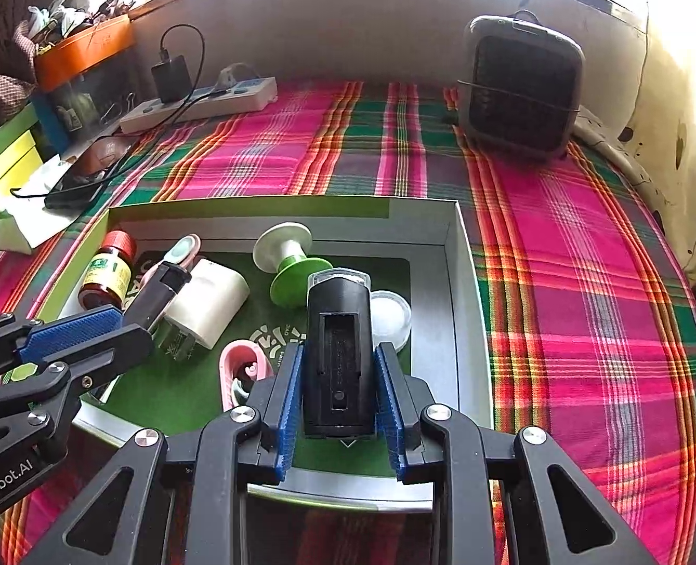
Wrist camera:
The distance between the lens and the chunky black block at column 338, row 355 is 11cm.
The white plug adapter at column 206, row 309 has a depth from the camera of 14cm.
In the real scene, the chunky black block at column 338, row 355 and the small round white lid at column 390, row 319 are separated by 4cm, point to point.
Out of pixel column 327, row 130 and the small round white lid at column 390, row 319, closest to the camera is the small round white lid at column 390, row 319.
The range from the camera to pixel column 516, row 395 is 13cm.
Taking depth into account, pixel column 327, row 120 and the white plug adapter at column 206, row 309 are 26cm apart.
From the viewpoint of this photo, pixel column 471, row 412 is 12cm away.
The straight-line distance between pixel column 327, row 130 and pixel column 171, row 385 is 27cm.
